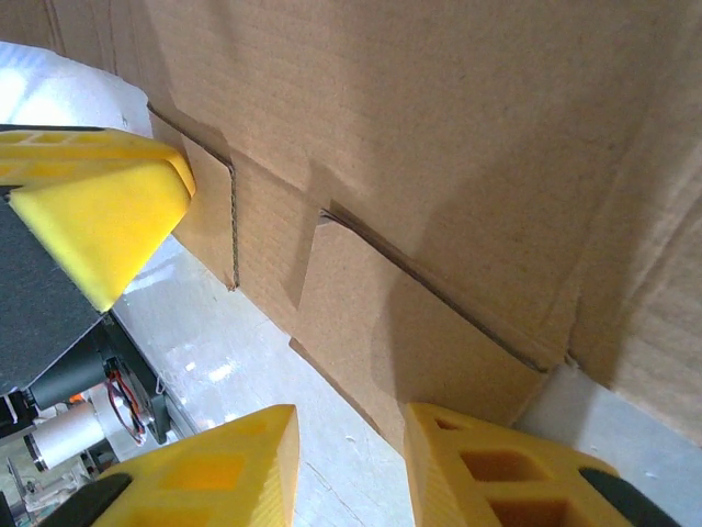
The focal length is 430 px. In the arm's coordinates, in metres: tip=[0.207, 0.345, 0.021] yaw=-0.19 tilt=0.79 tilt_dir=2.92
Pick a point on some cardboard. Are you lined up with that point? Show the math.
Cardboard: pixel (508, 142)
Spot straight below the gripper: (386, 402)
Offset right in the image ≈ 0.022 m
Offset up in the image ≈ 0.061 m
Image right, in the arm's axes = (cos(yaw), sin(yaw)) = (cos(-0.19), sin(-0.19)) = (0.982, -0.189)
Image up, in the arm's axes = (-sin(yaw), cos(yaw)) = (0.189, 0.982)
Move = offset right × image right + offset up × image up = 0.022 × (0.982, -0.189) + 0.061 × (0.189, 0.982) = (0.033, 0.056) m
Goal = tip + move = (0.207, 0.345) + (0.033, 0.056) = (0.240, 0.401) m
Length of the move = √(0.033² + 0.056²) = 0.065 m
Lined up (within 0.02 m)? 0.065 ≥ 0.02, so no
